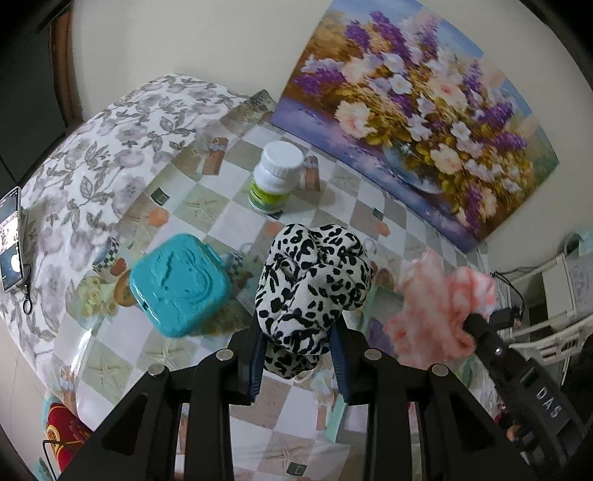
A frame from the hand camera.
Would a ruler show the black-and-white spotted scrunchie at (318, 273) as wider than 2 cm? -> yes
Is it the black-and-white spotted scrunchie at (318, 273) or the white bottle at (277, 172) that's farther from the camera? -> the white bottle
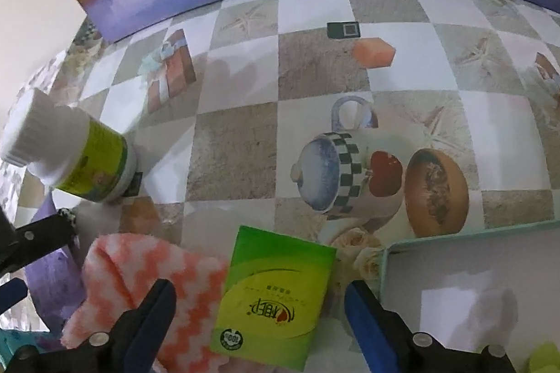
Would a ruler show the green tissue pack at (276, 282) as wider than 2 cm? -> yes
